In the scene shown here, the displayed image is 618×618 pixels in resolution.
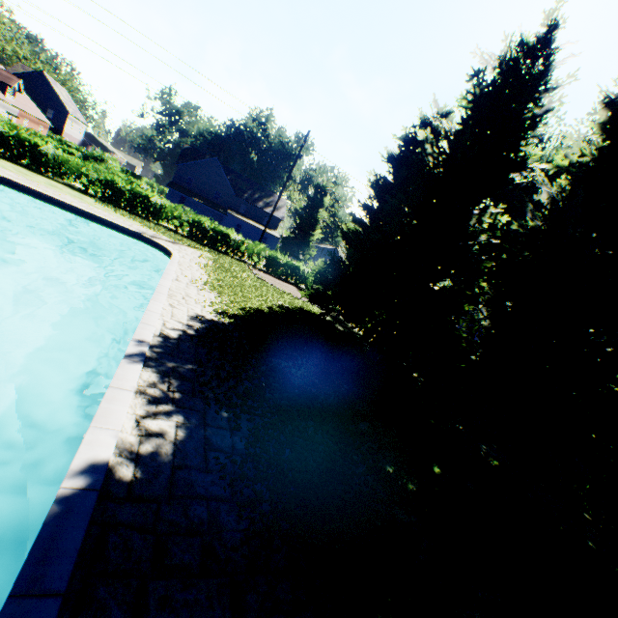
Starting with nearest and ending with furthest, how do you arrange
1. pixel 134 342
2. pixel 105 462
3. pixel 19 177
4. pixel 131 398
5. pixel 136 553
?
pixel 136 553, pixel 105 462, pixel 131 398, pixel 134 342, pixel 19 177

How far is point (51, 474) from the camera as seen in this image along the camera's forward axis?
512cm

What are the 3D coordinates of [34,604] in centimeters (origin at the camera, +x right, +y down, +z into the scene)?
(-175, 189, 197)

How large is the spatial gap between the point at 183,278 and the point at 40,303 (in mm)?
4774

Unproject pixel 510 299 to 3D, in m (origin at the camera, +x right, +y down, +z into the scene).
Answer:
(5.37, -0.24, 8.24)

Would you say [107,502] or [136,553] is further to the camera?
[107,502]

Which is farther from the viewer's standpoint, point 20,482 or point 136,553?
point 20,482

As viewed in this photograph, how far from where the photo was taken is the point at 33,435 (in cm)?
568

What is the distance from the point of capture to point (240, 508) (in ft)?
11.1

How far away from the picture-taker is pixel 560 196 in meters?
7.20

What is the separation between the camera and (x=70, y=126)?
59.7 meters

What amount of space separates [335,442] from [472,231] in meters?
11.3

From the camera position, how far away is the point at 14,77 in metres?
41.1

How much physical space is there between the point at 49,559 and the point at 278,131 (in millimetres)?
87670

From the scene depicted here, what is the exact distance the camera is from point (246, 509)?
11.2 feet

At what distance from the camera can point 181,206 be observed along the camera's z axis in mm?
23047

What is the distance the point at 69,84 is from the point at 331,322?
103 meters

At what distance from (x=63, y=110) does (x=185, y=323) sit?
2967 inches

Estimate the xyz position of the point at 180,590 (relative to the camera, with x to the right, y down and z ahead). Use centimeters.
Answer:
(-102, 222, 244)

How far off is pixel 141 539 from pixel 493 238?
31779 millimetres

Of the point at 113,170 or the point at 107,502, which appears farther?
the point at 113,170

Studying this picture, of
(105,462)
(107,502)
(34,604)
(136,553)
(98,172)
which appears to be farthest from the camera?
(98,172)

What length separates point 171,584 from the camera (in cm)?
245
